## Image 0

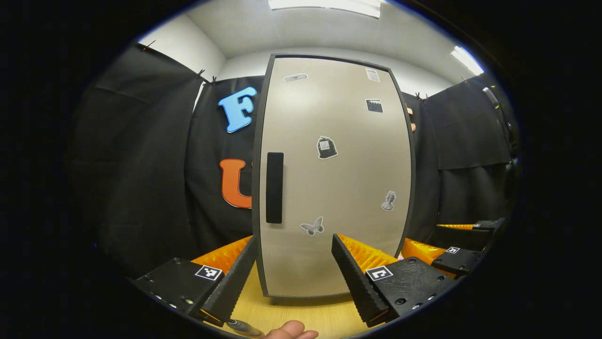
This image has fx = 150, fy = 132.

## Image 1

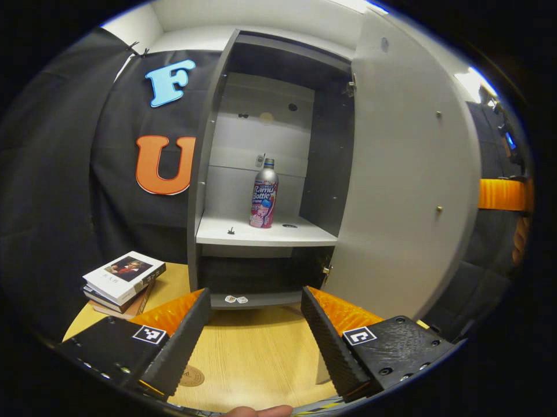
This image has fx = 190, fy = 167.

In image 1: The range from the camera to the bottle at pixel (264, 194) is 0.447 meters.
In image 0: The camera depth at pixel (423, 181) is 0.794 meters.
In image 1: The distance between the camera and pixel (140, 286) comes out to 0.383 meters.
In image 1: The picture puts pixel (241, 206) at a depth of 0.626 meters.
